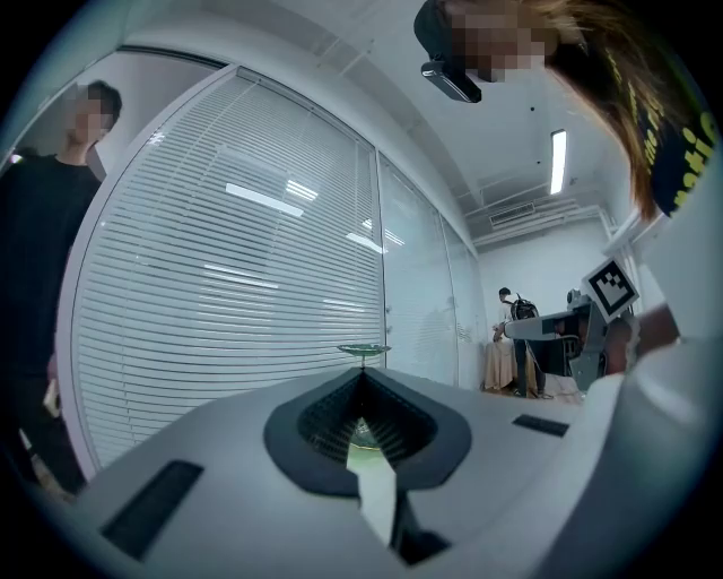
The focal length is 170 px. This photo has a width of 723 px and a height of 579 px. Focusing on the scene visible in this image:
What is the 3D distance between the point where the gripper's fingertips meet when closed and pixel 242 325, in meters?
0.451

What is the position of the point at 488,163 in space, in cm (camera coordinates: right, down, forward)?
(188.6, -185.6, 187.1)

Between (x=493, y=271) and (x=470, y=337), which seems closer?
(x=470, y=337)

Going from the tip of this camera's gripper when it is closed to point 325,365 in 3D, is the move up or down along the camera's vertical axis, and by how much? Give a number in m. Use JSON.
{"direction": "down", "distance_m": 0.222}

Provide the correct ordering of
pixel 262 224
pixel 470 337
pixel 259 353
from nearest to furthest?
pixel 259 353
pixel 262 224
pixel 470 337

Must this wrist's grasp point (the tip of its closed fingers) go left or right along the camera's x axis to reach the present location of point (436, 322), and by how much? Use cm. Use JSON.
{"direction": "right", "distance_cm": 55.0}

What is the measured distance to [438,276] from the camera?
1391mm

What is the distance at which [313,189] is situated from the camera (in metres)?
0.648

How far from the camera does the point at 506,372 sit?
1.880m

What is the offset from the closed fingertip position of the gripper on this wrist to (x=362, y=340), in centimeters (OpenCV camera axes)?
(-1.0, 17.1, 58.2)

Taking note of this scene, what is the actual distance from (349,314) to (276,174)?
24.29 inches

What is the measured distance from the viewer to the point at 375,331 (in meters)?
0.754

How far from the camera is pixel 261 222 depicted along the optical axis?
0.484 m

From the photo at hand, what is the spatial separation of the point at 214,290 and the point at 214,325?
9.2cm

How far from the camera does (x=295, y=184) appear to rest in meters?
0.591

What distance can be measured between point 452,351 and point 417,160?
6.794ft

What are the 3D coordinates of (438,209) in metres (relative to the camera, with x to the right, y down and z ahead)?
(0.870, -0.884, 1.757)

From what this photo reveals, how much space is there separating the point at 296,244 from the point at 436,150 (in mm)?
2544

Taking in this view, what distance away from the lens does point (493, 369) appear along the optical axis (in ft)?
6.933

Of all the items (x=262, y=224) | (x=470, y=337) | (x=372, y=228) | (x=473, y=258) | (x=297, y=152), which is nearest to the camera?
(x=262, y=224)

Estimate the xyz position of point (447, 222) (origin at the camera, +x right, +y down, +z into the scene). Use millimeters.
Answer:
(1076, -821, 1949)

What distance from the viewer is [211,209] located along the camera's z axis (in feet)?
1.231

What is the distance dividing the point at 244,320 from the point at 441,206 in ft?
7.241

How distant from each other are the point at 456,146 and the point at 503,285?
265.6 centimetres

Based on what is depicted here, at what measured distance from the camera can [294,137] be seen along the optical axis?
610 mm

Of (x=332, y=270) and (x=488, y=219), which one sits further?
(x=488, y=219)

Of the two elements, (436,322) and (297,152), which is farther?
(436,322)
